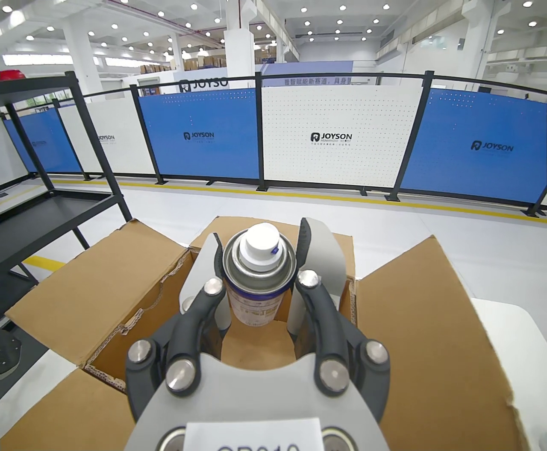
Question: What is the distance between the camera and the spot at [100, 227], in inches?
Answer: Roughly 71.0 in from the viewpoint.

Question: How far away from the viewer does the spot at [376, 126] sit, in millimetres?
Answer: I'd say 1927 mm.

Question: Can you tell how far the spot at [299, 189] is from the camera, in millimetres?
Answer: I'd estimate 2408 mm.

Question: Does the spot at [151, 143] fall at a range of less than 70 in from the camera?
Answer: no

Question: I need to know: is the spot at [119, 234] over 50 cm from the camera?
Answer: no

